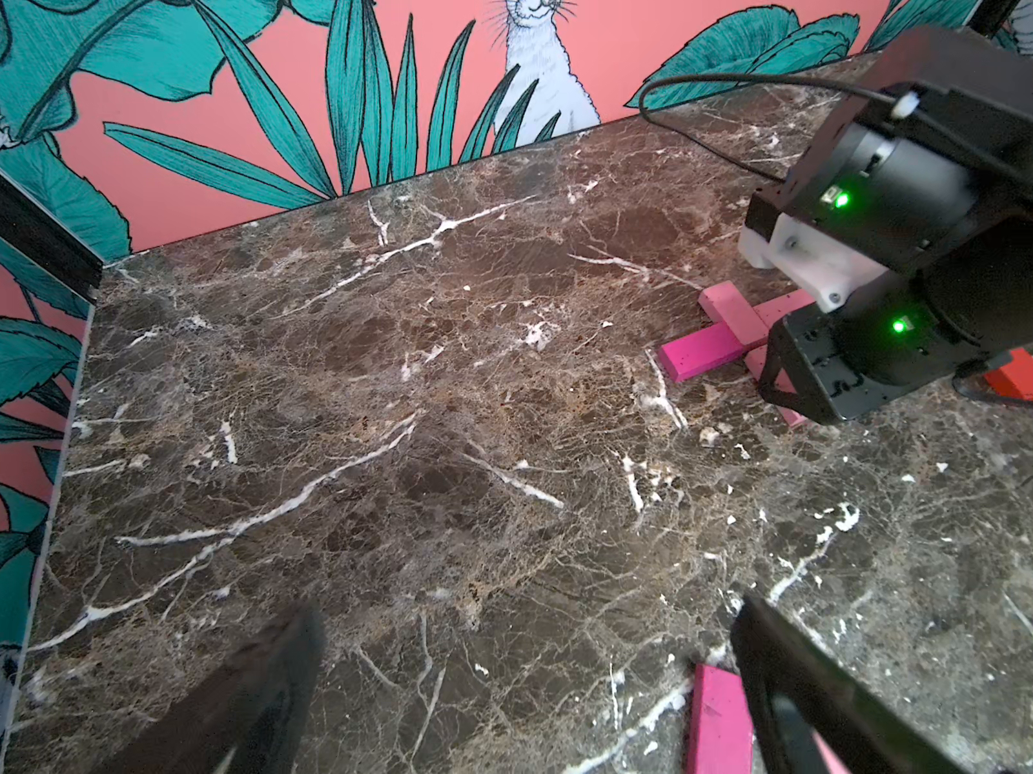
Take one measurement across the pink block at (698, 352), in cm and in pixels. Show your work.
Real size ≈ 6.4 cm
Edges: (664, 366), (734, 338)
Size in the image = sqrt((734 - 664)^2 + (366 - 338)^2) = 75 px
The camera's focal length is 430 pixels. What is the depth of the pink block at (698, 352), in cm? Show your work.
Distance = focal length * real size / size in the image = 430 * 6.4 / 75 = 36.7 cm
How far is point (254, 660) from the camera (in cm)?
7.5
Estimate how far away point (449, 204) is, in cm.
47.2
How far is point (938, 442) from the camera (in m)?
0.321
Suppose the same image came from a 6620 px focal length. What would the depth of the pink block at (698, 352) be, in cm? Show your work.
Distance = focal length * real size / size in the image = 6620 * 6.4 / 75 = 564.9 cm
